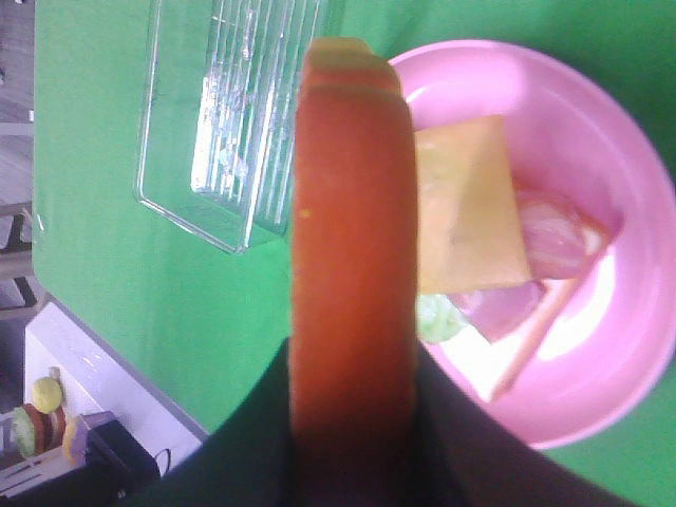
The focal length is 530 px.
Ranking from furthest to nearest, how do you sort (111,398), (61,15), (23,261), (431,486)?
(23,261), (111,398), (61,15), (431,486)

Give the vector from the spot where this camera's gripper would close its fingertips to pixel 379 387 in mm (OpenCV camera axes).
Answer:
(6, -9, -44)

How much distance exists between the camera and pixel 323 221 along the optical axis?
73 mm

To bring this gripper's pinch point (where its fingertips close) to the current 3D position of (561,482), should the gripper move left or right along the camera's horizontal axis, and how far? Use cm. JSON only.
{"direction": "right", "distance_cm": 2.6}

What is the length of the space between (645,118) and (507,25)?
8.4 centimetres

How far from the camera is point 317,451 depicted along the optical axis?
0.252ft

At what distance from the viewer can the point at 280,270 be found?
0.40 meters

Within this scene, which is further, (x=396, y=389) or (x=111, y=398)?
(x=111, y=398)

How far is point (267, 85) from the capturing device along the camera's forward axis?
1.257ft

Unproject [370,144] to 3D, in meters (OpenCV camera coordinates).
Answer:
(0.005, -0.013, 0.075)

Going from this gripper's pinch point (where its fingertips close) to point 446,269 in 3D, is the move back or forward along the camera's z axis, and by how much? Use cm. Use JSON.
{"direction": "forward", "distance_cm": 15.2}

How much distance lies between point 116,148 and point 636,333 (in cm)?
46.9

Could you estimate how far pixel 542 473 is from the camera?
0.06 metres

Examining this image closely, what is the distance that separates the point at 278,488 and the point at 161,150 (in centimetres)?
40.5

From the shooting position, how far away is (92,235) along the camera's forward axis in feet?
1.88

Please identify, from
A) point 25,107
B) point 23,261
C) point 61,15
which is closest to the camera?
point 61,15

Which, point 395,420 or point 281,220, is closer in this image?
point 395,420

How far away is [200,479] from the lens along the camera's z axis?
0.07 m

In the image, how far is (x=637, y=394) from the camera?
228 millimetres

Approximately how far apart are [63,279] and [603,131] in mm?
595

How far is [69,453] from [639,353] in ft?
3.63

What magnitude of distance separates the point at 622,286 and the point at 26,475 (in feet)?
4.00

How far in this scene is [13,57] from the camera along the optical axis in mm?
2152

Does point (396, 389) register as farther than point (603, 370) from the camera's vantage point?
No

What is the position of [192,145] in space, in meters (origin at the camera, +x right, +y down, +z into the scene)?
(-0.122, -0.075, 0.444)

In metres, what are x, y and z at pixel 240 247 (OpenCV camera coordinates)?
(-0.065, 0.008, 0.350)

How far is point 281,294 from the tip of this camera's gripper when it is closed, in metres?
0.28
